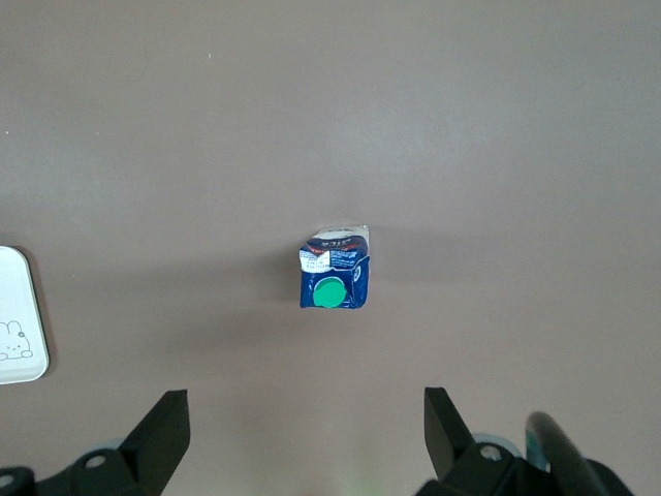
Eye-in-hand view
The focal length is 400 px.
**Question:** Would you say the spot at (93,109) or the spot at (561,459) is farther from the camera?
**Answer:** spot at (93,109)

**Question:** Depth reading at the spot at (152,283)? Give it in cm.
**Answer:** 62.9

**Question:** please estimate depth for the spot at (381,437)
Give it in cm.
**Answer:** 66.6

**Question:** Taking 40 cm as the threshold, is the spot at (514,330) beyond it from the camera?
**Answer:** Yes.

